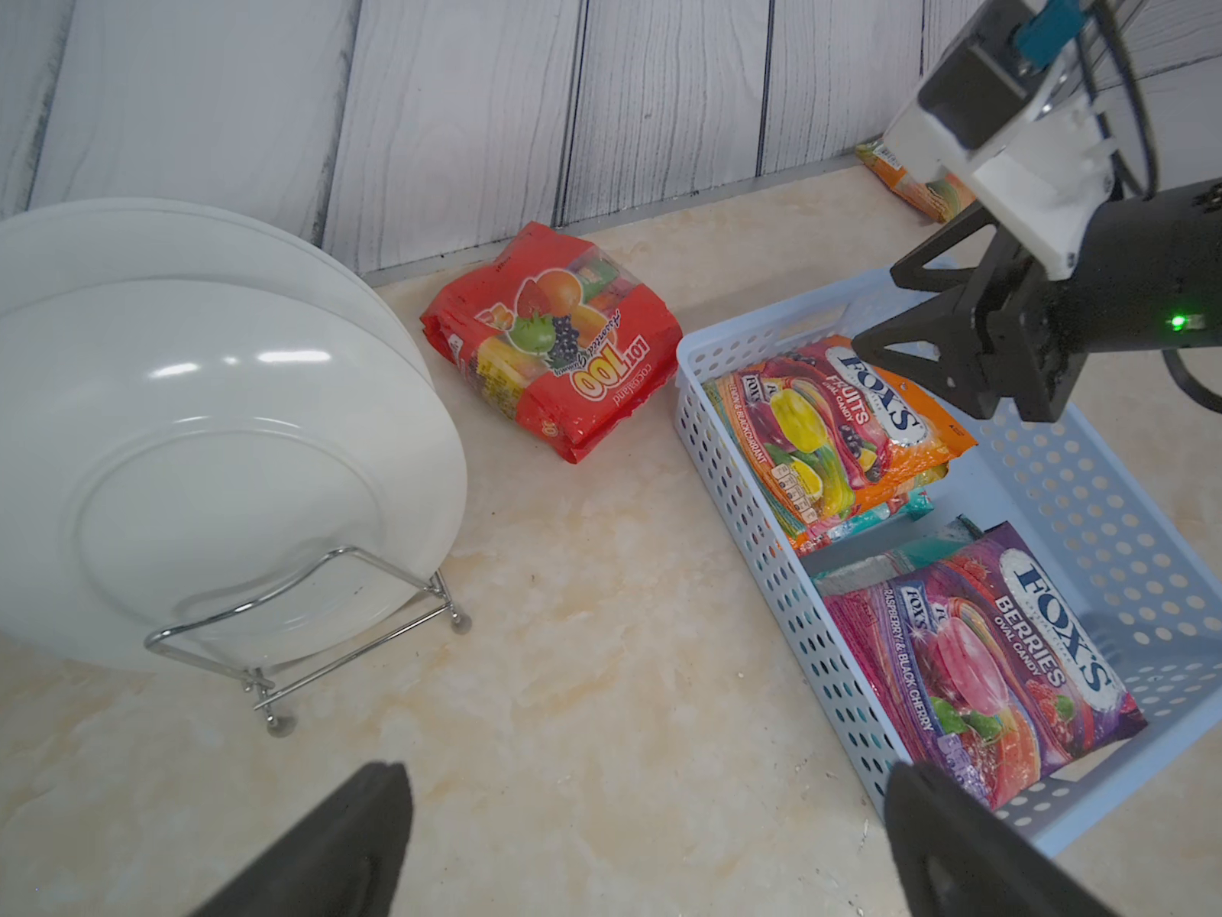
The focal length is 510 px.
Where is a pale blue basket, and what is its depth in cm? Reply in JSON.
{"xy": [1045, 479], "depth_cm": 39.1}
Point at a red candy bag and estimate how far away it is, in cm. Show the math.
Location: (556, 332)
Opposite edges: (490, 264), (632, 410)
Span in pixels = sqrt((632 - 490)^2 + (410 - 264)^2) = 204 px
Real span: about 15.3 cm
Depth = focal length * real span / span in pixels = 510 * 15.3 / 204 = 38.2 cm
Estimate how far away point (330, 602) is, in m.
0.263
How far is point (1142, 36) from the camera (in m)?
0.571
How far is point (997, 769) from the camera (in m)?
0.279
